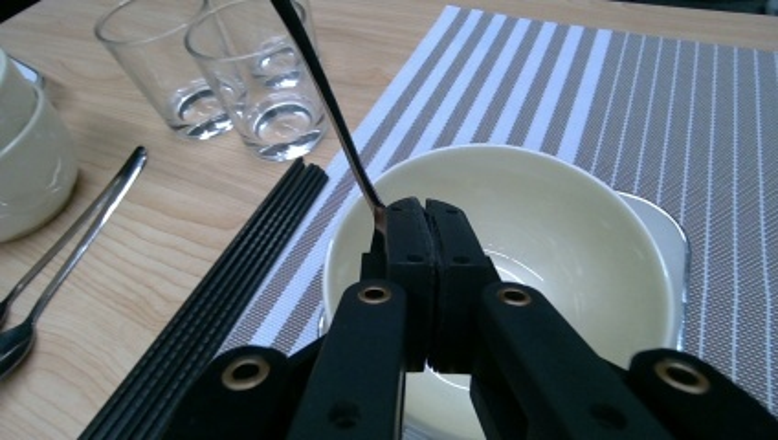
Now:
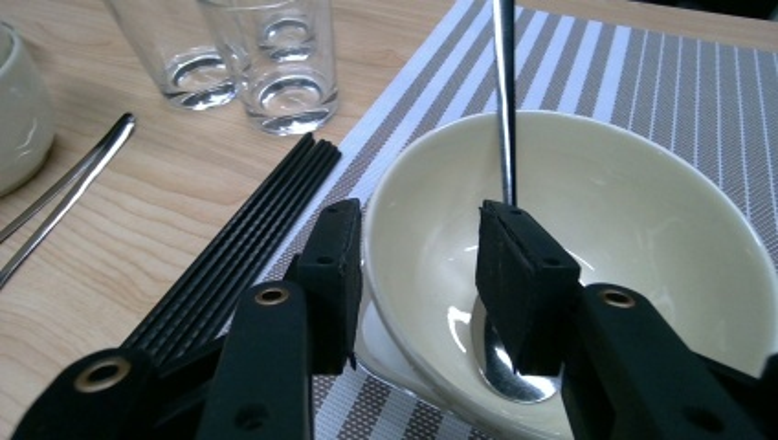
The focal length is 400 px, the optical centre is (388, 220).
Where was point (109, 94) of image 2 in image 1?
[123, 128]
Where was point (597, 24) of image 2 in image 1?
[578, 29]
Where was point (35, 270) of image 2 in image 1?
[68, 295]
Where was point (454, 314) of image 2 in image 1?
hidden
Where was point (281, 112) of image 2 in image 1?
[274, 140]
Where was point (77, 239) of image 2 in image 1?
[101, 265]
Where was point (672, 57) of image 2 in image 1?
[650, 60]
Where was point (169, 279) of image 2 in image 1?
[179, 299]
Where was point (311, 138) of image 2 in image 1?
[301, 163]
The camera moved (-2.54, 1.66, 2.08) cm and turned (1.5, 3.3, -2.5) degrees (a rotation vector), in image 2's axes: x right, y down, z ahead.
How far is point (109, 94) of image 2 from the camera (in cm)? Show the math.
In image 1: (123, 128)
Lens distortion: small
Without the rotation = (123, 128) rotated by (-1.5, -3.3, 2.5) degrees = (95, 123)
Parallax in y = 123 - 94 = 29 px
Pixels from centre = 123 - 220 = -97 px
Depth = (focal length * move down - pixels from centre * move ahead) / parallax = (400 * 1.66 - (-97) * 2.08) / 29 = (664 - (-201.76)) / 29 = 865.76 / 29 = 29.9 cm
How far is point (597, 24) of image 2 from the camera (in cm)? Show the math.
In image 1: (578, 29)
Lens distortion: small
Without the rotation = (578, 29) rotated by (-1.5, -3.3, 2.5) degrees = (556, 54)
Parallax in x = 556 - 597 = -41 px
Pixels from centre = 556 - 388 = 168 px
Depth = (focal length * move right - pixels from centre * move ahead) / parallax = (400 * (-2.54) - 168 * 2.08) / (-41) = (-1016 - 349.44) / (-41) = -1365.44 / (-41) = 33.3 cm
